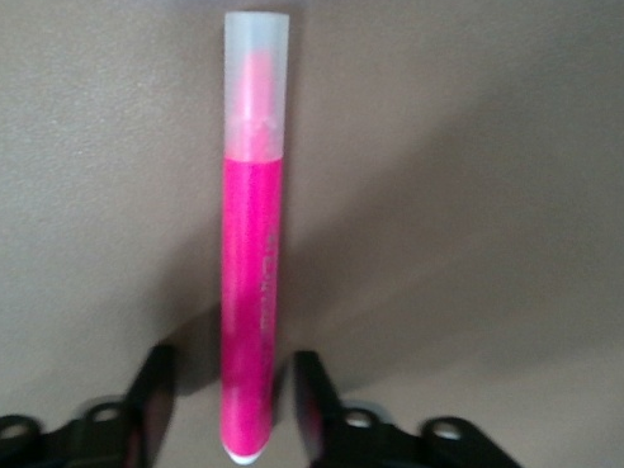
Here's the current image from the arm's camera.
Input: Find the true width of the pen at (250, 273). In inches, please.
Output: 0.6
